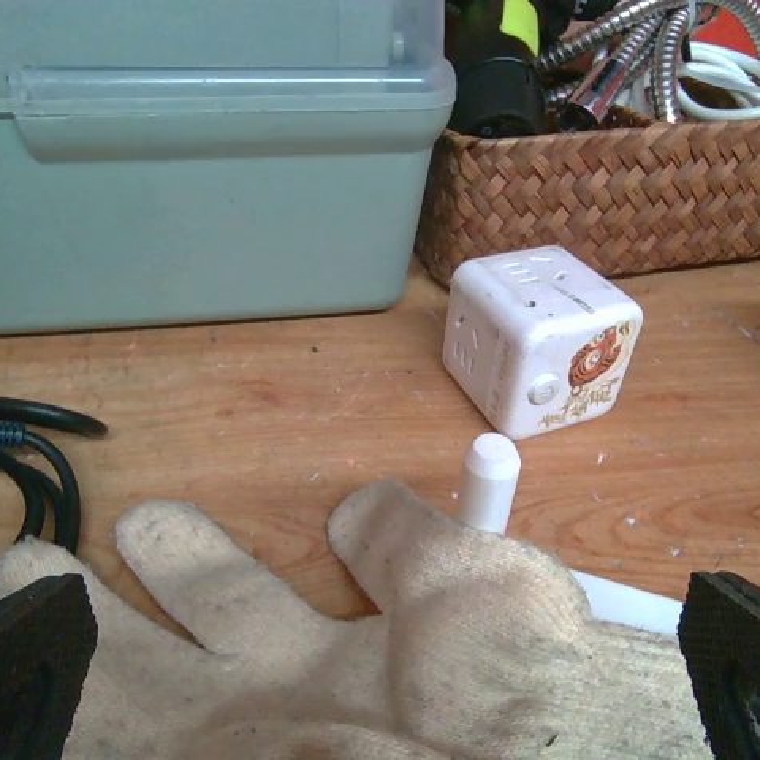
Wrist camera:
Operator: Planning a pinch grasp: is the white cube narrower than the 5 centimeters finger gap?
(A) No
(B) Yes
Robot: (A) No
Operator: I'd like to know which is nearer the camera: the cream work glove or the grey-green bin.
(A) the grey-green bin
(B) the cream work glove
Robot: (B) the cream work glove
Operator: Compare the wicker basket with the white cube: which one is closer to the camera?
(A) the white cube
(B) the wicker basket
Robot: (A) the white cube
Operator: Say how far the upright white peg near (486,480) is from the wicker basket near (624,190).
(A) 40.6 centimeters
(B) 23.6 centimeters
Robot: (B) 23.6 centimeters
